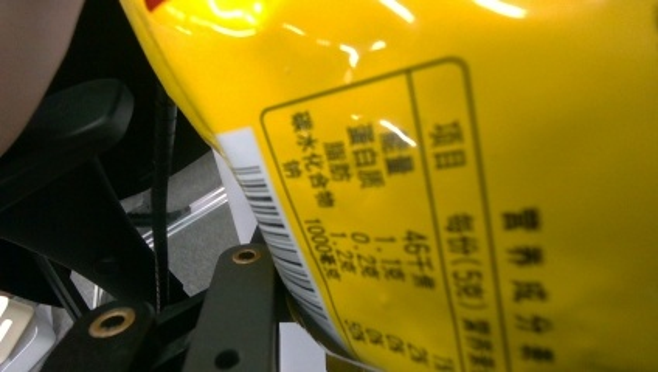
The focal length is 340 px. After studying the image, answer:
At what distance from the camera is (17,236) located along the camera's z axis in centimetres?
24.4

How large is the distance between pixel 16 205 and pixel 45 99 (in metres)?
0.080

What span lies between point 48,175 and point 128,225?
8.7 centimetres

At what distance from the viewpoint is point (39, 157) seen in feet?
0.699

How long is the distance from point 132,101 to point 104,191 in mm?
76

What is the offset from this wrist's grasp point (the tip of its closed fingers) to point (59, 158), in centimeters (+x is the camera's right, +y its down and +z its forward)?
(-18.3, -2.4, 10.5)

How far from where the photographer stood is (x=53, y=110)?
9.23 inches

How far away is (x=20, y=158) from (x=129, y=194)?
122.0 centimetres

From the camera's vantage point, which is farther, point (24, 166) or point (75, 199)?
point (75, 199)

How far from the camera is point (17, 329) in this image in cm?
102.3

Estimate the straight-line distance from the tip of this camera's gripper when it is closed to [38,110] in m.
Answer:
0.257

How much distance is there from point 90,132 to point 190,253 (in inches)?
39.97

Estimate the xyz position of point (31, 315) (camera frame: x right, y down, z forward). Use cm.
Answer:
(-95.4, 41.8, 107.8)

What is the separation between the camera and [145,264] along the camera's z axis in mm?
316

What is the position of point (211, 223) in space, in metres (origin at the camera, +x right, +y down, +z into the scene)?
(-0.410, 0.135, 1.186)

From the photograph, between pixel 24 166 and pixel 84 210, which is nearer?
pixel 24 166

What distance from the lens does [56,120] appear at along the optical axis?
225 millimetres

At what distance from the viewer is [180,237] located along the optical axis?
1202mm

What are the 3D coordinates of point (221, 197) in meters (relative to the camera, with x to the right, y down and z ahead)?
(-0.394, 0.044, 1.239)

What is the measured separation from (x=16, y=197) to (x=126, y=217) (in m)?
0.082

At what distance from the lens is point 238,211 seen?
244mm

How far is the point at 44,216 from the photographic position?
244 mm
